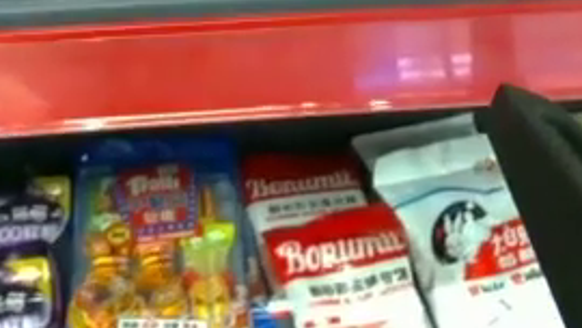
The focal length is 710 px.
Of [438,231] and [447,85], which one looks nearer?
[447,85]

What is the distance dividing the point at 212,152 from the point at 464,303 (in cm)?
26.8

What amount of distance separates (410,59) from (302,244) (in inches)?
14.66

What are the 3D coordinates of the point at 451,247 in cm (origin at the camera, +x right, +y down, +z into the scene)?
(13.7, 7.2, 65.8)

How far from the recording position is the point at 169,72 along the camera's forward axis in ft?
0.852

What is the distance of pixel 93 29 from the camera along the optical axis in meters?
0.249

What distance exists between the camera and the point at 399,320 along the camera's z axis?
0.621 metres

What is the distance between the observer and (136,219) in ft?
2.084

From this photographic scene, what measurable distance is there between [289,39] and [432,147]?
45.2 centimetres

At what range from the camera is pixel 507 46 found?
0.956 feet

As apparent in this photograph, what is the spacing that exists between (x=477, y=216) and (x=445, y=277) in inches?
2.73

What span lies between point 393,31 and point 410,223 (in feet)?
1.332

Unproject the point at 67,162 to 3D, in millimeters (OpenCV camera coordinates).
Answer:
(-223, -1, 682)

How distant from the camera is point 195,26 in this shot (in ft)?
0.845

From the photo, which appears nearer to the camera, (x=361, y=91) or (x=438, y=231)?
(x=361, y=91)

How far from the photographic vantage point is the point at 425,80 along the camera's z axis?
289 millimetres

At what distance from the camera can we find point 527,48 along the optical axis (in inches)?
11.56

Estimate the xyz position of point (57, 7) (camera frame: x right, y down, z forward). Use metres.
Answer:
(-0.086, -0.057, 0.247)

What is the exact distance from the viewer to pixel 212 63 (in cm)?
26.3

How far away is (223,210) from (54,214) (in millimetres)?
158
